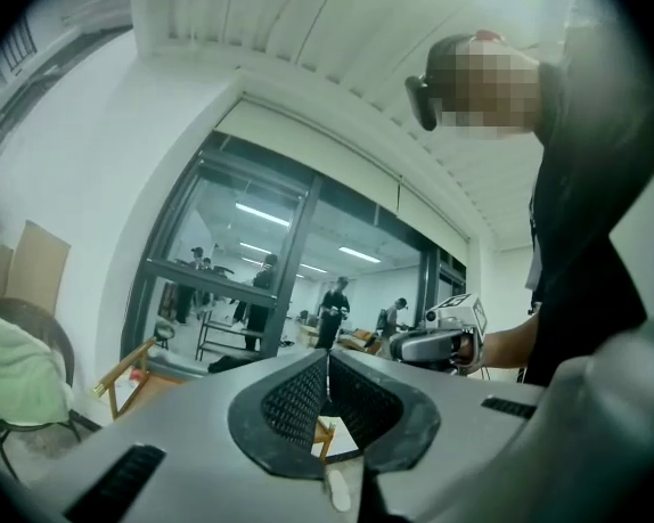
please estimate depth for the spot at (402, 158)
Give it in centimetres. Around 142.5 cm.
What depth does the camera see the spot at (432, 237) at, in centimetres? I'd say 179.0 cm.
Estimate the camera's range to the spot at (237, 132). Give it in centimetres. 97.6 cm from the camera.
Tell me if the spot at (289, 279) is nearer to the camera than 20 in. No.
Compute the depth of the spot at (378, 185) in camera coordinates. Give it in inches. Approximately 59.1 in.
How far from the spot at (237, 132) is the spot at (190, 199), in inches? Approximately 22.9 in.
